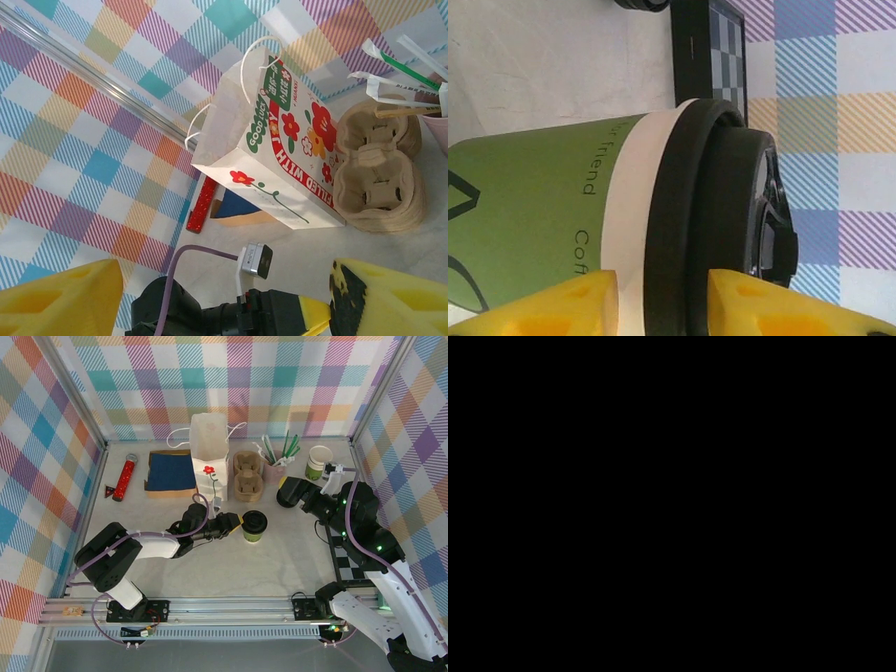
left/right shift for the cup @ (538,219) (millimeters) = left 33
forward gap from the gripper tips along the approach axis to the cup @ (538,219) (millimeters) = 21
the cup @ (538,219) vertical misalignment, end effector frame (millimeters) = up 4
